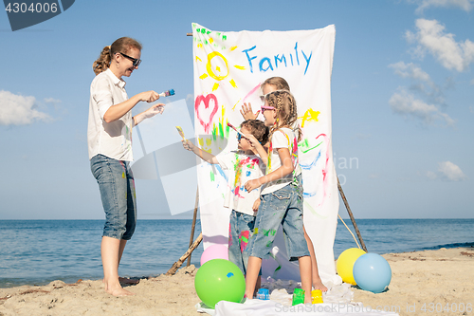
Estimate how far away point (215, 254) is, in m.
3.408
